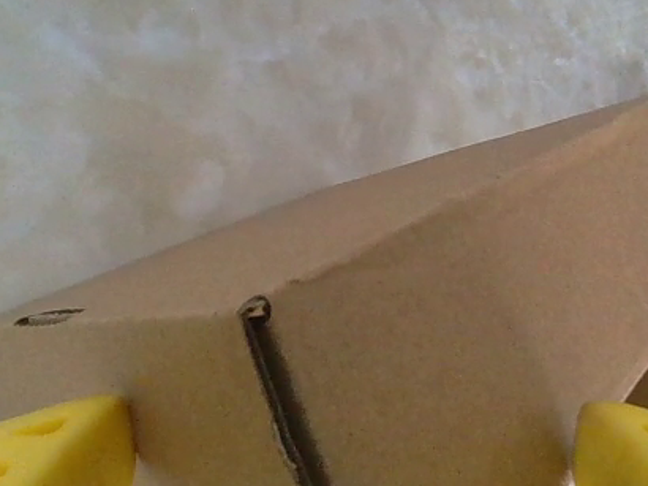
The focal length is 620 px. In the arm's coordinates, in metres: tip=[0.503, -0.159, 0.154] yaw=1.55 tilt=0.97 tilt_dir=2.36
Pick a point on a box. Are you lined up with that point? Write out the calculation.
Box: pixel (354, 371)
Spot straight below the gripper: (355, 430)
Gap right in the image ≈ -0.016 m
Gap up in the image ≈ 0.010 m
Image right, in the arm's axes = (cos(yaw), sin(yaw)) = (cos(1.55), sin(1.55)) = (0.021, 1.000)
Image up, in the arm's axes = (-sin(yaw), cos(yaw)) = (-1.000, 0.021)
Move = gap right · image right + gap up · image up = -0.016 · (0.021, 1.000) + 0.010 · (-1.000, 0.021) = (-0.010, -0.016) m
Target = tip + move = (0.503, -0.159) + (-0.010, -0.016) = (0.493, -0.175) m
Length of the move = √((-0.010)² + (-0.016)²) = 0.019 m
Lined up (within 0.02 m)? 0.019 < 0.02, so yes
